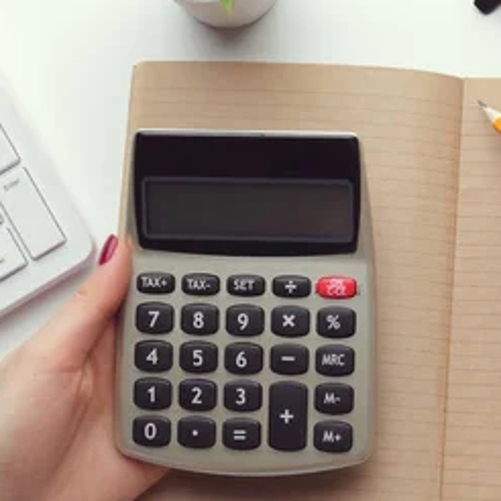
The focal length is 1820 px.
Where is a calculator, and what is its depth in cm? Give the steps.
Pixel: (245, 302)
Endpoints: (245, 135), (249, 473)
Size in the image = sqrt((249 - 245)^2 + (473 - 135)^2) = 338 px
Real size ≈ 14.1 cm
Depth = focal length * real size / size in the image = 1820 * 14.1 / 338 = 75.9 cm
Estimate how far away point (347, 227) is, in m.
0.762
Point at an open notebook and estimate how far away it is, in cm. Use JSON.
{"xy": [489, 320], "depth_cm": 78.2}
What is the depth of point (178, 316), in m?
0.762
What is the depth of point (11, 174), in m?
0.787
